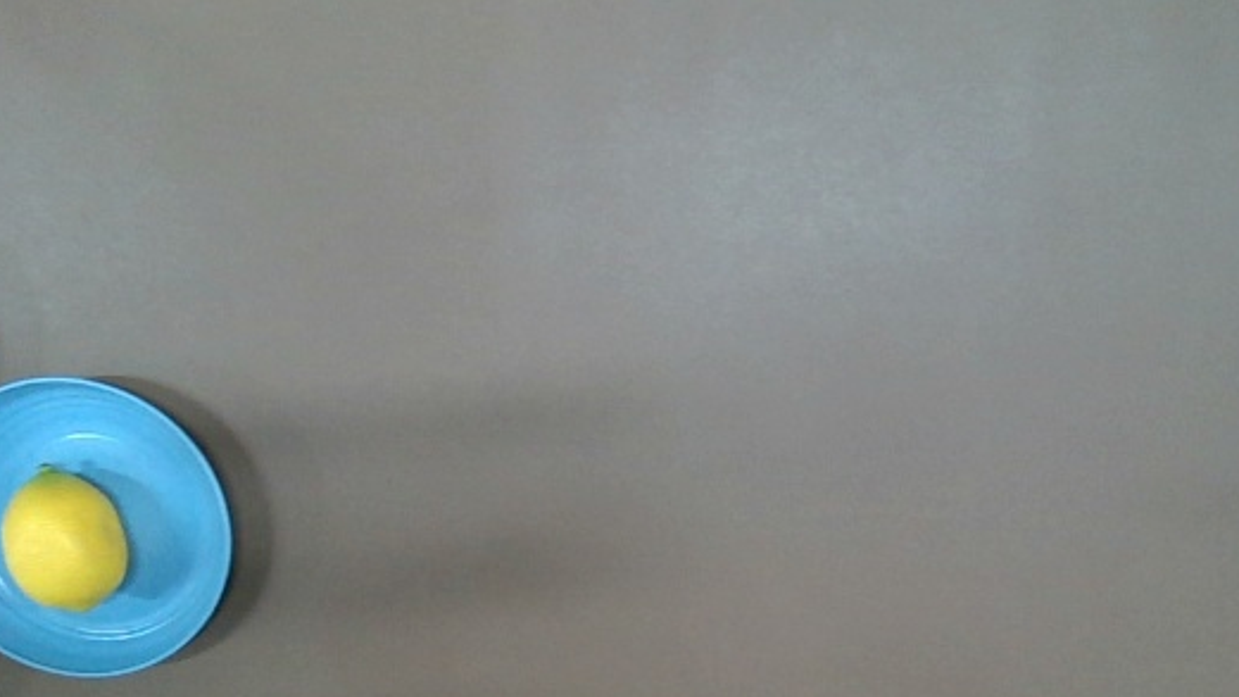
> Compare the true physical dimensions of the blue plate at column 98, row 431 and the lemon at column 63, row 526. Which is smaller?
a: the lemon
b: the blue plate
a
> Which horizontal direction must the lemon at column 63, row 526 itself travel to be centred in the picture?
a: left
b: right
b
